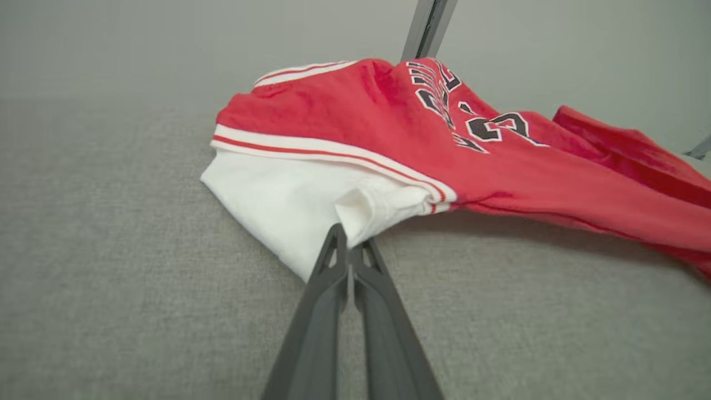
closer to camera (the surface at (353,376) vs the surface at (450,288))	surface at (353,376)
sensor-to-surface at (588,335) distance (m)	0.140
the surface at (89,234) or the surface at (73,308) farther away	surface at (89,234)
